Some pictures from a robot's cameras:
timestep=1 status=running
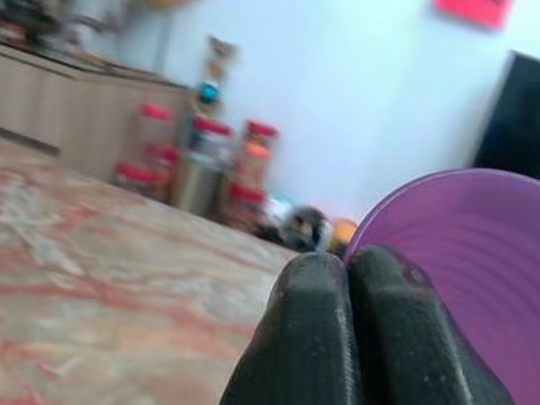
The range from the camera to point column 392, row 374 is 62 millimetres.
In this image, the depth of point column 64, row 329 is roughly 466 millimetres.
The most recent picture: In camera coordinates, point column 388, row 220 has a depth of 130 millimetres.
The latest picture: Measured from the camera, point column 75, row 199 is 830 millimetres away.
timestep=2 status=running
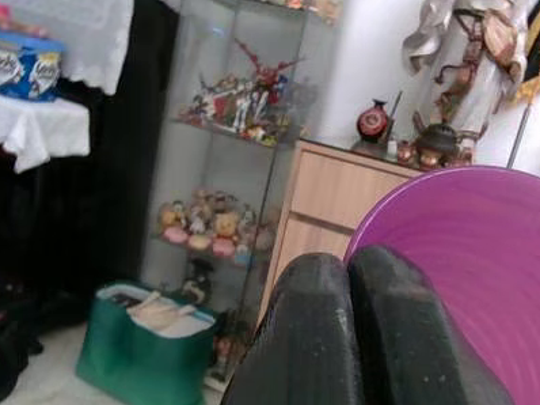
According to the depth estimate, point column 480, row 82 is 1401 millimetres from the camera.
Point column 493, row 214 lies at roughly 136 millimetres from the camera.
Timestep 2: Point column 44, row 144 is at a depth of 1506 millimetres.
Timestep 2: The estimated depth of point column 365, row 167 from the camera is 1208 millimetres.
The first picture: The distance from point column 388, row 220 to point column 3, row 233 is 586 millimetres.
